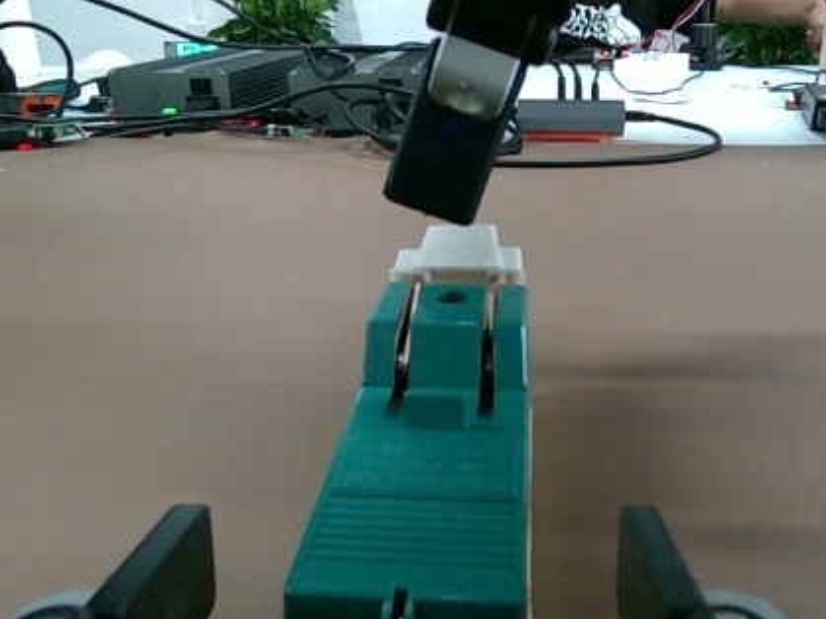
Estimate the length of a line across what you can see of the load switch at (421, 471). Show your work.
Physical size ≈ 4.4 cm
Edges: (328, 471), (531, 471)
Size in pixels = 531 - 328 = 203 px
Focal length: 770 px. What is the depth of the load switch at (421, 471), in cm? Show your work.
Distance from the camera = focal length × physical size / size in pixels = 770 × 4.4 / 203 = 16.7 cm
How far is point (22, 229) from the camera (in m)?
0.43
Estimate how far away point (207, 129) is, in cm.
67.3
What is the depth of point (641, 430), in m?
0.23
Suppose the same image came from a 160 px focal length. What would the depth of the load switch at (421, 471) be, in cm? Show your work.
Distance from the camera = focal length × physical size / size in pixels = 160 × 4.4 / 203 = 3.5 cm
